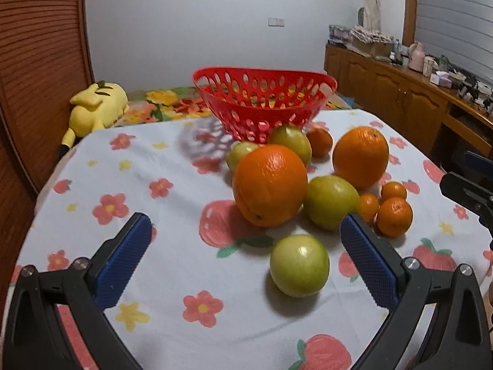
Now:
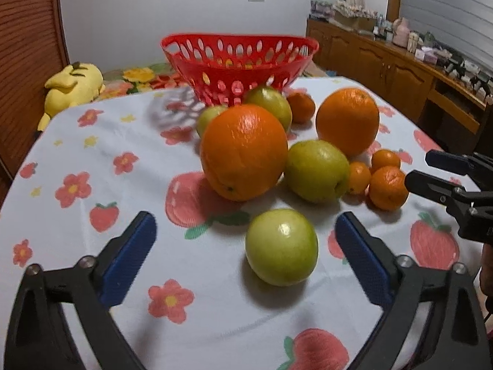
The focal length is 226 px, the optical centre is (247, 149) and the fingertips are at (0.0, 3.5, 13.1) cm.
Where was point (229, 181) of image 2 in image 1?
[257, 210]
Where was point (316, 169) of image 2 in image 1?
[330, 201]
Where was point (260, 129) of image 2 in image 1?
[285, 168]
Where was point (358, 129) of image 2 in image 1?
[369, 165]
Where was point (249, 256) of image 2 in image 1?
[272, 272]
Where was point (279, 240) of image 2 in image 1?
[298, 259]
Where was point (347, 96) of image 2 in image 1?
[360, 135]
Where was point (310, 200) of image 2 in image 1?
[325, 227]
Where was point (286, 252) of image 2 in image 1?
[303, 269]
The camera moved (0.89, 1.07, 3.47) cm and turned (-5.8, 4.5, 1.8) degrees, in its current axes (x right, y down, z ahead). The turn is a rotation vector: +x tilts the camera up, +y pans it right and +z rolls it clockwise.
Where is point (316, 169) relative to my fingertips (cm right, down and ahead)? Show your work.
Match in image 1: (330, 201)
Lens distortion: small
Without the rotation = (330, 201) rotated by (5.8, -4.5, -1.8) degrees = (310, 174)
Shift in x = 310 - 316 = -6 px, too small to triangulate
Depth by eye ≈ 17.9 cm
Right of the camera ≈ 5.7 cm
Down from the camera ≈ 1.6 cm
Offset = (right, down, depth) - fingertips = (5.7, 1.6, 17.9) - (0.0, 3.5, 13.1) = (5.7, -1.9, 4.8) cm
Would the fingertips close on that exact spot? no
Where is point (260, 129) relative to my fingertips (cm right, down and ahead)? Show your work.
Match in image 1: (285, 168)
Lens distortion: small
Without the rotation = (285, 168) rotated by (5.8, -4.5, -1.8) degrees = (267, 144)
Shift in y = 144 - 129 = 15 px
Pixels from centre = 144 - 149 = -5 px
Depth = (focal length × move down - pixels from centre × move ahead) / shift = (226 × 1.07 - (-5) × 3.47) / 15 = (241.82 - (-17.35)) / 15 = 259.17 / 15 = 17.3 cm
Right of the camera = (x - centre x) × depth / focal length = (260 - 247) × 17.3 / 226 = 1.0 cm
Down from the camera = (y - centre y) × depth / focal length = (129 - 149) × 17.3 / 226 = -1.5 cm
Offset = (right, down, depth) - fingertips = (1.0, -1.5, 17.3) - (0.0, 3.5, 13.1) = (1.0, -5.0, 4.2) cm
Would the fingertips close on that exact spot? no
